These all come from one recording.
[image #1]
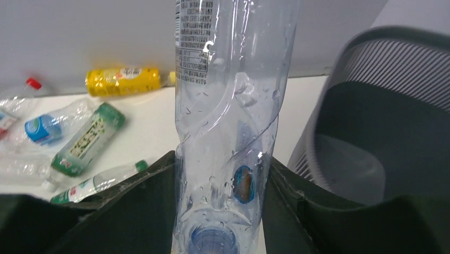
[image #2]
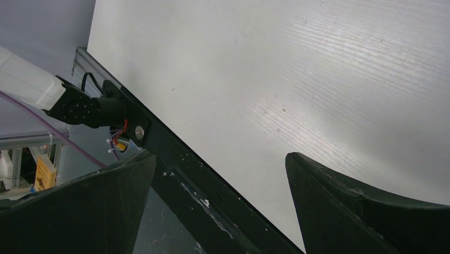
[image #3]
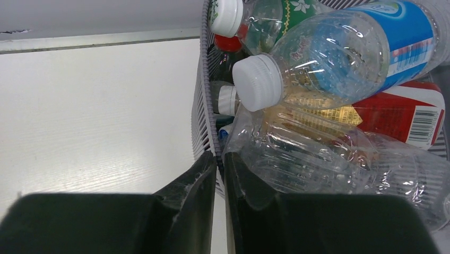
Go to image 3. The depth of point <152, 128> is forty-three centimetres.
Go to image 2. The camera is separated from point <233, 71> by thirty-four centimetres.
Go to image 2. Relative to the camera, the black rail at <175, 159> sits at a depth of forty-three centimetres.
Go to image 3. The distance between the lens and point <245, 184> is nine centimetres.
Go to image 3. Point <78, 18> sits forty centimetres from the camera.
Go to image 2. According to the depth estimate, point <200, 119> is thirty-nine centimetres from the camera.
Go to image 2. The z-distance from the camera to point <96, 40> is fifty-nine centimetres.
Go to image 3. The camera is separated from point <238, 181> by nine centimetres.
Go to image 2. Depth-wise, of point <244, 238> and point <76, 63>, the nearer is point <244, 238>.
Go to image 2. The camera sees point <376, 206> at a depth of six centimetres.
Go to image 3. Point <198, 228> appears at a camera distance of eight centimetres.
